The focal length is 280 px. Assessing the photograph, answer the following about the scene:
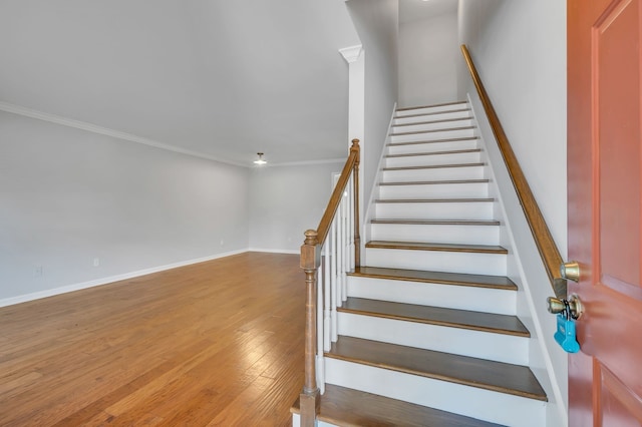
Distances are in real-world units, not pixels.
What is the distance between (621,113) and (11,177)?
5310mm

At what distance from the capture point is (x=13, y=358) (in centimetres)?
226

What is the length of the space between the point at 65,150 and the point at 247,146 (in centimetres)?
275

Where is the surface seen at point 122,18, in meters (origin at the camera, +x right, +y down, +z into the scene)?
(-1.34, -1.32, 1.90)

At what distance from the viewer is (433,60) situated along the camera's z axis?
552 cm

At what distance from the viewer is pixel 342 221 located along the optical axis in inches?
72.9

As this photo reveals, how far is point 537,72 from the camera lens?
136 cm

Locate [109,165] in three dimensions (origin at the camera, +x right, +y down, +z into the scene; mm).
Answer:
(-3403, -768, 4516)

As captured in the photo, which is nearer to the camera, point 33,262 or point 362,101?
point 362,101

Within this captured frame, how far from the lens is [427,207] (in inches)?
96.5

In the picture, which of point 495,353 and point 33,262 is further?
point 33,262

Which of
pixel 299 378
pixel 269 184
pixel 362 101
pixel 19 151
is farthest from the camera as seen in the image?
pixel 269 184

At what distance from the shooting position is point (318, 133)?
16.0 ft

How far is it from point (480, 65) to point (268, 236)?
613cm

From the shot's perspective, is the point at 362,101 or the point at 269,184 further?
the point at 269,184

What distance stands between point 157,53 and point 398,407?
3.01 metres

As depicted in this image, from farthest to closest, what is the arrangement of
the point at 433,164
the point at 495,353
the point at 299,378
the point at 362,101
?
the point at 433,164 → the point at 362,101 → the point at 299,378 → the point at 495,353

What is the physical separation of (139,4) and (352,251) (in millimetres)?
2144

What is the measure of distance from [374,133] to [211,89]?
5.97 feet

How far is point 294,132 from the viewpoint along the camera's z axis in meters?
4.81

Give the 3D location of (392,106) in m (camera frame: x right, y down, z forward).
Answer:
(0.97, -1.44, 3.78)

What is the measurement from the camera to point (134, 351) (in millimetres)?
2348

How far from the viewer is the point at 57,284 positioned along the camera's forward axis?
3.92 m
